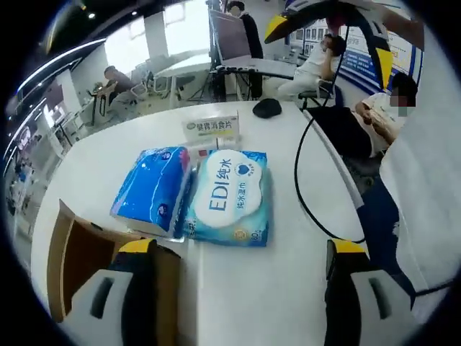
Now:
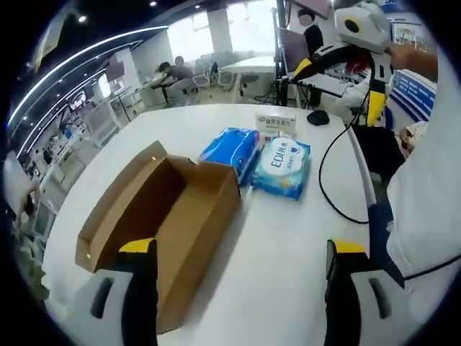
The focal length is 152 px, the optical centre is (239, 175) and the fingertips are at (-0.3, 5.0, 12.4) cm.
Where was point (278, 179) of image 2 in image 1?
[227, 230]
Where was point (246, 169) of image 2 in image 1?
[178, 212]
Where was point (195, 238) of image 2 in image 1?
out of view
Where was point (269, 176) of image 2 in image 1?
[212, 229]
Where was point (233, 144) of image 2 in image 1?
[151, 179]
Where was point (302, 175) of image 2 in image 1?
[264, 211]
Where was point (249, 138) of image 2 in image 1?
[172, 164]
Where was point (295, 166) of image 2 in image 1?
[251, 201]
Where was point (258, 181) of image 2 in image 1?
[196, 236]
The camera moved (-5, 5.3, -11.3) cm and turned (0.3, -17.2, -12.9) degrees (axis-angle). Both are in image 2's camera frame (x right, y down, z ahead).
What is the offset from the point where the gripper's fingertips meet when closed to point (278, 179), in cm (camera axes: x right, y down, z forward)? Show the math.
Same point in image 1: (227, 230)
Lens distortion: small
Corrected for the turn = (227, 230) rotated by (-0.3, 17.2, 12.9) degrees = (260, 232)
Shift in y = 232 − 179 = 53 px
Pixels from centre = 232 − 175 = 57 px
Depth = (focal length × move down − pixels from centre × move ahead) ÷ shift = (152 × 5.3 − 57 × (-11.3)) ÷ 53 = (805.6 − (-644.1)) ÷ 53 = 1449.7 ÷ 53 = 27.4 cm
Right of the camera ≈ 7.2 cm
Down from the camera ≈ 0.9 cm
Offset = (right, down, depth) − fingertips = (7.2, 0.9, 27.4) − (-0.3, 5.0, 12.4) = (7.5, -4.1, 15.0) cm
If I closed now, would that point be between the fingertips? no
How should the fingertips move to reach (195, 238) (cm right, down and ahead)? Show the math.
Same point in image 1: out of view, so can't triangulate
Depth by eye ≈ 16.9 cm
Right of the camera ≈ -5.4 cm
Down from the camera ≈ 7.8 cm
Offset = (right, down, depth) − fingertips = (-5.4, 7.8, 16.9) − (-0.3, 5.0, 12.4) = (-5.1, 2.8, 4.5) cm
If I closed now, would that point be between the fingertips? no
